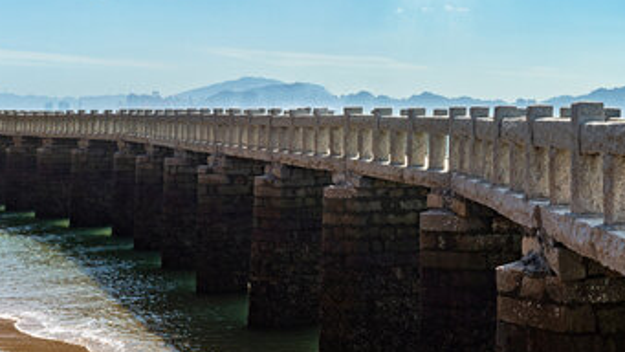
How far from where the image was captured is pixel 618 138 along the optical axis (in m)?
6.79

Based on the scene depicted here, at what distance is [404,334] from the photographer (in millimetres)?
15378

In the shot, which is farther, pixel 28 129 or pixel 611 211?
pixel 28 129

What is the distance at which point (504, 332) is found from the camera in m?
8.81

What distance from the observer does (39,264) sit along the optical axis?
28746 mm

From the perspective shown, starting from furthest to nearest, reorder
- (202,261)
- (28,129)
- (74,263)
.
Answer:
(28,129)
(74,263)
(202,261)

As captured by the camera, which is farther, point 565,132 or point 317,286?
point 317,286

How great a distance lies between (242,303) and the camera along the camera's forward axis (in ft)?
71.6

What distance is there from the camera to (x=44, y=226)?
1537 inches

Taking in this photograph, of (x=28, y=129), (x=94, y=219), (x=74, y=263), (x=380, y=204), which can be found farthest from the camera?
(x=28, y=129)

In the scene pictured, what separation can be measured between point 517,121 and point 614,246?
316 centimetres

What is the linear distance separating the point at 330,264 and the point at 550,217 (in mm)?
7234

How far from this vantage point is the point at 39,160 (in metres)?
42.2

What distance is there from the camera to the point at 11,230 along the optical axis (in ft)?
125

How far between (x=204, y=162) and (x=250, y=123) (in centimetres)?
517

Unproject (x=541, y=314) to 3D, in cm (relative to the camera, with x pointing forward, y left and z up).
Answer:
(830, -201, -122)

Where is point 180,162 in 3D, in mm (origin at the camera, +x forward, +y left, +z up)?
(26148, 3548, 377)

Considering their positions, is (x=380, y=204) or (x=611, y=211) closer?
(x=611, y=211)

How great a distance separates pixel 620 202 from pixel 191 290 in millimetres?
17426

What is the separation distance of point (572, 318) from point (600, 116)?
5.76 ft

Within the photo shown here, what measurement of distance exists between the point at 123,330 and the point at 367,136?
6.82m

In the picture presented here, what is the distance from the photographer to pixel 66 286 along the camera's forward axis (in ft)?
81.7

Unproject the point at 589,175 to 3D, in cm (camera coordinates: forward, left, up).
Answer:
(772, -228, 1)
